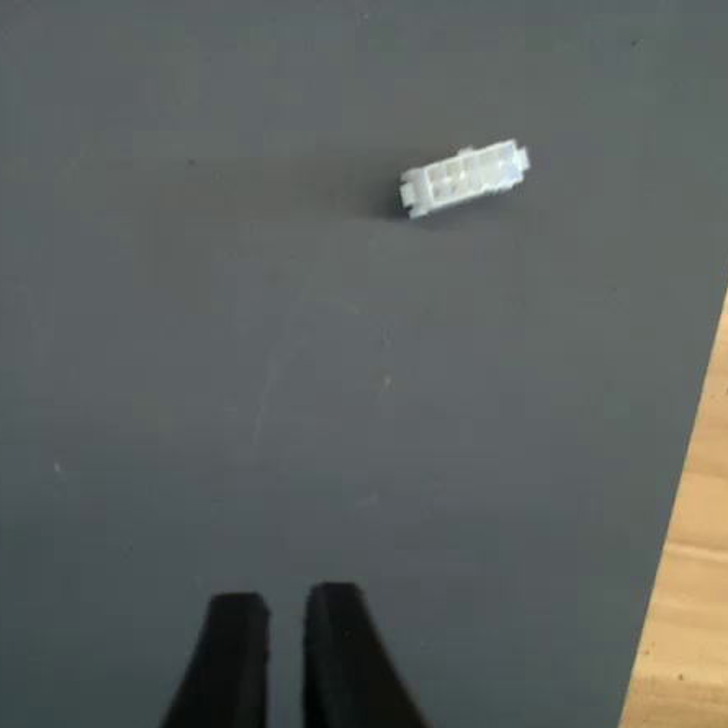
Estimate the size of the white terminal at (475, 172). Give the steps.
Physical size: about 3.1 cm
Endpoints: (399, 197), (527, 156)
Apparent size = sqrt((527 - 399)^2 + (197 - 156)^2) = 134 px
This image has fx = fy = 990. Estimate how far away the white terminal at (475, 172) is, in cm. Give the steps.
Distance from the camera = focal length * physical size / apparent size = 990 * 3.1 / 134 = 22.9 cm
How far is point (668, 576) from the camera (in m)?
0.275
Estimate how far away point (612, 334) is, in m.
0.266
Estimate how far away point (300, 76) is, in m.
0.256
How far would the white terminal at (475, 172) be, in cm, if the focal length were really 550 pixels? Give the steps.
Distance from the camera = focal length * physical size / apparent size = 550 * 3.1 / 134 = 12.7 cm
